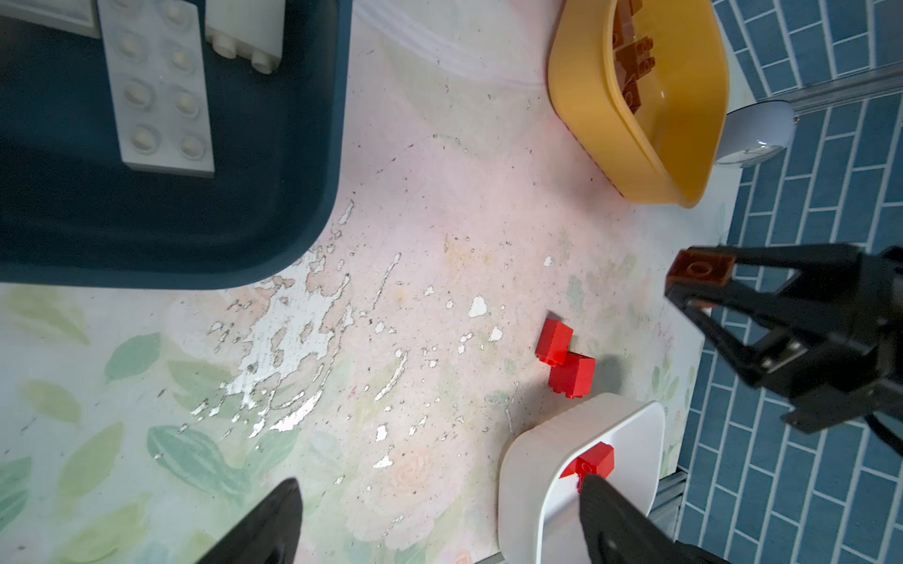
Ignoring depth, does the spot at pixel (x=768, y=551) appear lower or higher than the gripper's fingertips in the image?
The spot at pixel (x=768, y=551) is lower in the image.
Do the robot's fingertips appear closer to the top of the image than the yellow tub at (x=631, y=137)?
No.
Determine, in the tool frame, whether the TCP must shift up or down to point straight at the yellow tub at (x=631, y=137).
Move the gripper up.
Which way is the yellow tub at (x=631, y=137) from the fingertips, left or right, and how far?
Close to 16.4 cm to the right.
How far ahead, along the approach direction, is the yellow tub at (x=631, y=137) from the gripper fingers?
The yellow tub at (x=631, y=137): 24.0 cm.
